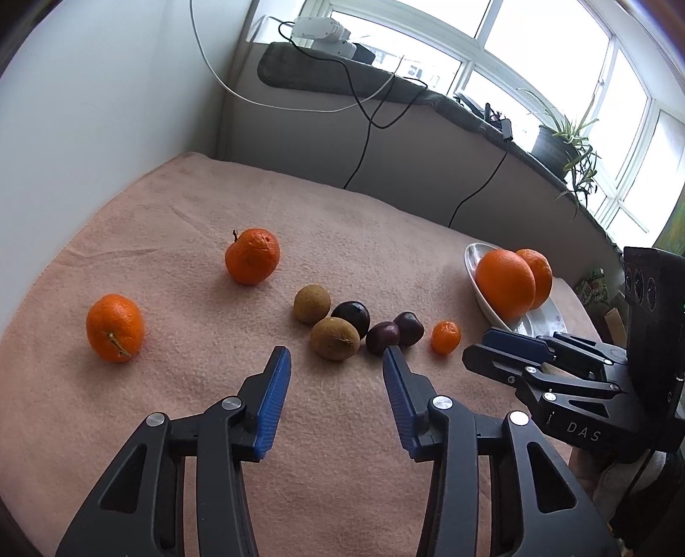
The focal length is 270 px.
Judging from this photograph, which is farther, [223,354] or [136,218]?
[136,218]

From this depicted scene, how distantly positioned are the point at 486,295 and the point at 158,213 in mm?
331

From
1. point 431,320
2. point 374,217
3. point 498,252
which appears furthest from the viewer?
point 374,217

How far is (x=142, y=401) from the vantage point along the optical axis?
0.097 m

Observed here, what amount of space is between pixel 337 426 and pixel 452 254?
0.270 meters

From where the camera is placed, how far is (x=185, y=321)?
14.4 centimetres

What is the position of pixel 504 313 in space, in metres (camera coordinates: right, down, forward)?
(0.161, 0.034, 0.227)

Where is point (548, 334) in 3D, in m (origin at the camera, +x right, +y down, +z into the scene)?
(0.258, 0.068, 0.250)

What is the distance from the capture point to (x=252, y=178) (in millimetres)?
300

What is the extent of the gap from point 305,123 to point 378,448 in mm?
472

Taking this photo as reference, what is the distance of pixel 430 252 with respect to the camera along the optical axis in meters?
0.308

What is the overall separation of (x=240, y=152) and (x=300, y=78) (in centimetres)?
18.2

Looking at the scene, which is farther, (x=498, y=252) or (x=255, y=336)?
(x=498, y=252)

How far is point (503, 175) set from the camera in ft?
1.514

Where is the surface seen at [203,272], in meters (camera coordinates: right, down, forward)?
(-0.104, -0.005, 0.178)

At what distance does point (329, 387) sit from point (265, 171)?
0.290 m

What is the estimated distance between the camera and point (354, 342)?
0.156m

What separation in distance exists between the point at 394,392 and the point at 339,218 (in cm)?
23.2

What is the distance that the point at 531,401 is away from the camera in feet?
0.339

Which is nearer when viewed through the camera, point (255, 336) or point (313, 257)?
point (255, 336)

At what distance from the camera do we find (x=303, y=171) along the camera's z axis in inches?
18.32

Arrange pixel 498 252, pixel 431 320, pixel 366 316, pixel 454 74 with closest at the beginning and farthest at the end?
pixel 366 316 → pixel 431 320 → pixel 498 252 → pixel 454 74

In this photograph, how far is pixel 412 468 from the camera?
120 mm
